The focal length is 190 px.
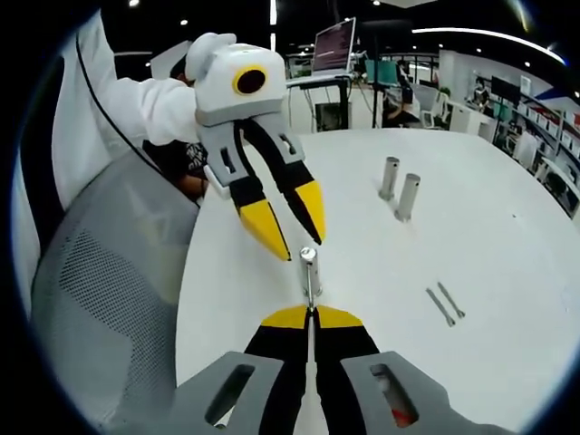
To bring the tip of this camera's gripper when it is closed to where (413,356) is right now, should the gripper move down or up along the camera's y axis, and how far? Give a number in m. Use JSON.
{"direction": "down", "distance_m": 0.059}

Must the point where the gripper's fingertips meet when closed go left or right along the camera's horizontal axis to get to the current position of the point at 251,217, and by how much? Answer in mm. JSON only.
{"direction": "left", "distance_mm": 39}

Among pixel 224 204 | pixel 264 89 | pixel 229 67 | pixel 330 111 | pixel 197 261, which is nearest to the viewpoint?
pixel 229 67

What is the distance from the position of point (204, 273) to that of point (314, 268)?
147 mm

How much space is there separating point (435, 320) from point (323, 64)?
89.3 cm

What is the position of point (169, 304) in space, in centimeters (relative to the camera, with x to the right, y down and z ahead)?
(-17.1, 10.6, 18.3)

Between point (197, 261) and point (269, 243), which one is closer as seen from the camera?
point (269, 243)

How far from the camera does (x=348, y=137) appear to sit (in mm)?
490

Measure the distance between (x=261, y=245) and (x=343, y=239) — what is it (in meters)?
0.101

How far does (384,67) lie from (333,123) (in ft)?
3.533

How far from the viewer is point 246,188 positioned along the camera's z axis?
0.435ft

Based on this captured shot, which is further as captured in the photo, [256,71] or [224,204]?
[224,204]

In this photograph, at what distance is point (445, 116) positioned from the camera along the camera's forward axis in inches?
89.29

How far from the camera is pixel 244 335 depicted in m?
0.151

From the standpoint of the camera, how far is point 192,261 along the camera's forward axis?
0.222 m

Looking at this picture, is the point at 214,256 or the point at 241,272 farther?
the point at 214,256

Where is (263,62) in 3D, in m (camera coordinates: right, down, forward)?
(-0.028, -0.112, 0.099)

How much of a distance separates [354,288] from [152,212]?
0.286 metres

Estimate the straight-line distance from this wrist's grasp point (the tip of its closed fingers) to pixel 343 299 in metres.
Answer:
0.061

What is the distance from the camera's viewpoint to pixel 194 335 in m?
0.148

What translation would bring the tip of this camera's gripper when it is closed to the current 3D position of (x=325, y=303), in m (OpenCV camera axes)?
(0.018, 0.017, 0.046)

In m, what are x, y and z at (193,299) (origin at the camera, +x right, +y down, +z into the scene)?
(-0.126, 0.090, 0.180)

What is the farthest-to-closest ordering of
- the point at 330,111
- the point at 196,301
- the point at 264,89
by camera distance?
the point at 330,111, the point at 196,301, the point at 264,89

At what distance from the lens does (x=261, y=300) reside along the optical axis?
179mm

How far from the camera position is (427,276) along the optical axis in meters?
0.174

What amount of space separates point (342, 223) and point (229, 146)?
16.8cm

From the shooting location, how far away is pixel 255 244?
23.6 centimetres
